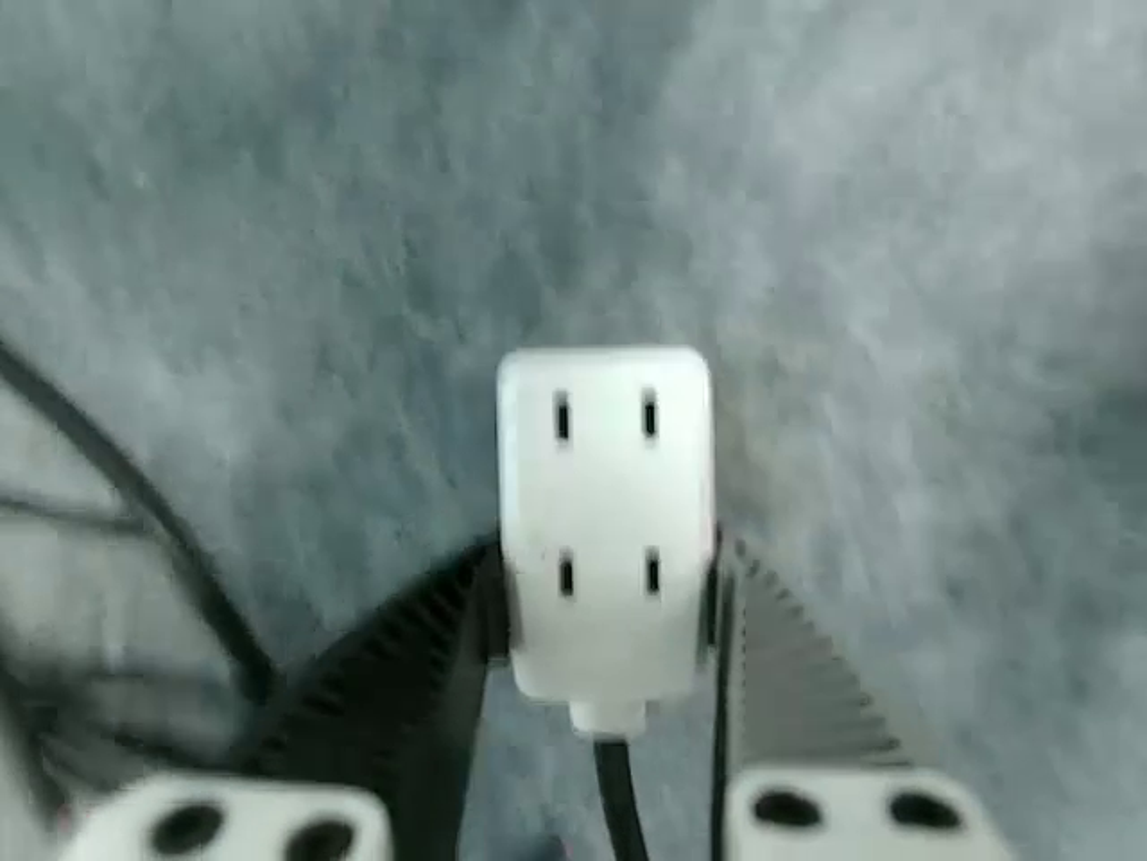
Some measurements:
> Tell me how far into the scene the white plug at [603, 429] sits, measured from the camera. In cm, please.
It's about 11.7 centimeters away.
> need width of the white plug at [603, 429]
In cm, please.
3.2 centimeters wide.
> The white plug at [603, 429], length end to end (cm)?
Roughly 6.0 centimeters at its longest.
